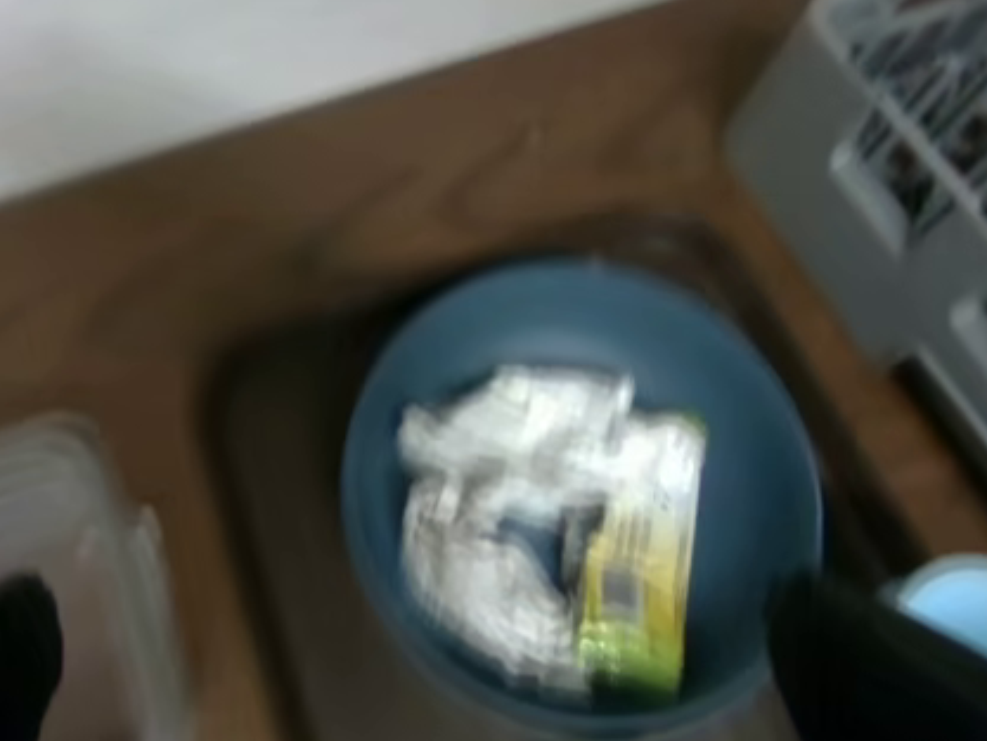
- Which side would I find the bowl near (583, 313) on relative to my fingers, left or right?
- Going by the photo, right.
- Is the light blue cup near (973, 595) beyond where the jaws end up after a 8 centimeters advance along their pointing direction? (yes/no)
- yes
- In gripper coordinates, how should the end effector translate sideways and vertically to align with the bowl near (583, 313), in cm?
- Shift 8.4 centimeters to the right and 8.2 centimeters down.
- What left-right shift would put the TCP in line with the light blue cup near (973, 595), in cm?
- Estimate: 20.9 centimeters to the right.
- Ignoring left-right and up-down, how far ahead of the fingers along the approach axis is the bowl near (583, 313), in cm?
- Roughly 27.0 centimeters ahead of the tips.
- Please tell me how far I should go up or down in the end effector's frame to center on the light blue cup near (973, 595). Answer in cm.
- It's 13.7 centimeters down.
